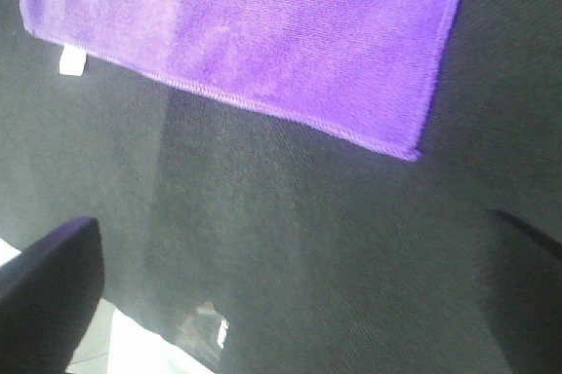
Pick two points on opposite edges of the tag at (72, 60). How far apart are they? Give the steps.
Physical span ≈ 2.2 cm
Endpoints: (69, 75), (75, 46)
Apparent span = √((75 − 69)² + (75 − 46)²) = 30 px
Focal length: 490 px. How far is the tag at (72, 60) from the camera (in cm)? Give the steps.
Distance from the camera = focal length × physical span ÷ apparent span = 490 × 2.2 ÷ 30 = 35.9 cm
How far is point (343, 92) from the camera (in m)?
0.244
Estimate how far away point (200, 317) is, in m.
0.322
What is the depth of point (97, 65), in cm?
33.8
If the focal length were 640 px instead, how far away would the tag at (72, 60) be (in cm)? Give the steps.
Distance from the camera = focal length × physical span ÷ apparent span = 640 × 2.2 ÷ 30 = 46.9 cm
